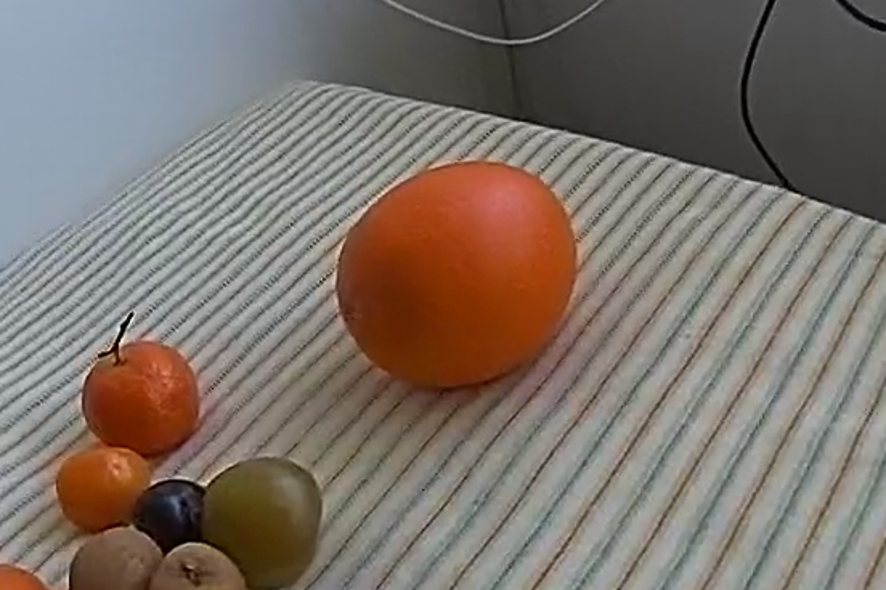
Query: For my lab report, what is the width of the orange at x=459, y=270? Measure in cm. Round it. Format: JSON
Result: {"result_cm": 7}
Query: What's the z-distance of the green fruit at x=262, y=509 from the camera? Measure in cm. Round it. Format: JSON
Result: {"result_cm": 25}
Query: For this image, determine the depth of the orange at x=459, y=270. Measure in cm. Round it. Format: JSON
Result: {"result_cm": 27}
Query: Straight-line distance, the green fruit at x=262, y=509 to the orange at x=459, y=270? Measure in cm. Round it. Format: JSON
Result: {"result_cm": 8}
